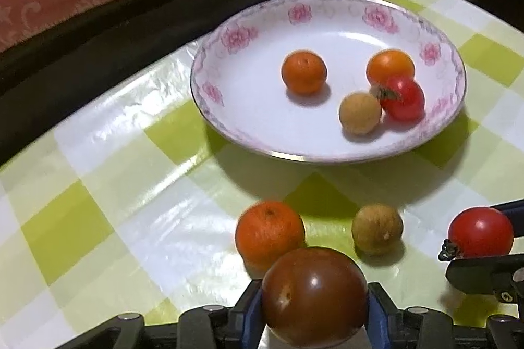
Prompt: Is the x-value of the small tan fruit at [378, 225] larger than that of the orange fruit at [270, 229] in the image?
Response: yes

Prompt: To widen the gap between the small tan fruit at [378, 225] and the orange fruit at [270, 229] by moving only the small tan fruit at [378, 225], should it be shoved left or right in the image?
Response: right

